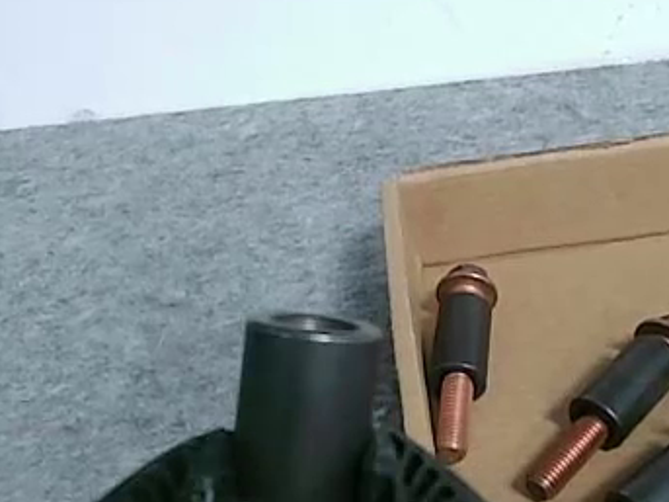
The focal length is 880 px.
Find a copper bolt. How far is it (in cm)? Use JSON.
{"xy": [463, 333], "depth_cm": 27.3}
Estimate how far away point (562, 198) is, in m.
0.309
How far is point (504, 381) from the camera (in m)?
0.276
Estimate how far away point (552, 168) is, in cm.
30.2
